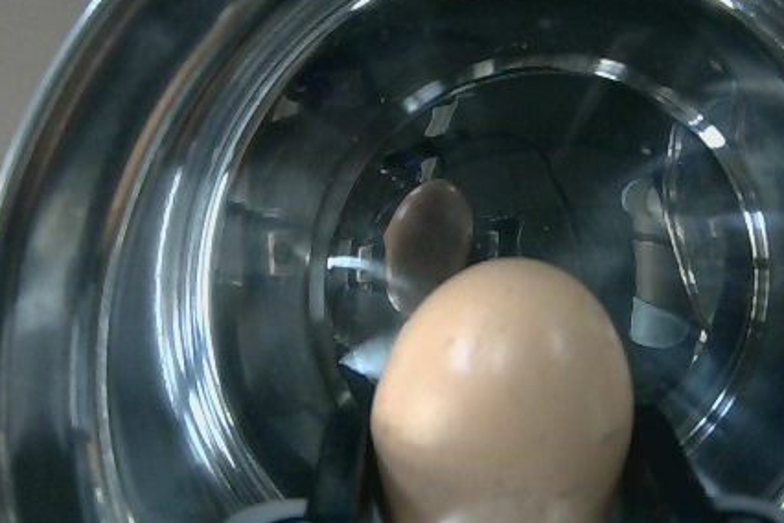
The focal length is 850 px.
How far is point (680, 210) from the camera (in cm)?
25.6
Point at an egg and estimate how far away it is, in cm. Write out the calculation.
Location: (505, 396)
Endpoints: (370, 424), (632, 424)
Size in the image = 632 - 370 = 262 px
Real size ≈ 4.5 cm
Depth = focal length × real size / size in the image = 850 × 4.5 / 262 = 14.6 cm
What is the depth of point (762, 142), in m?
0.247
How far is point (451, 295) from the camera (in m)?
0.150
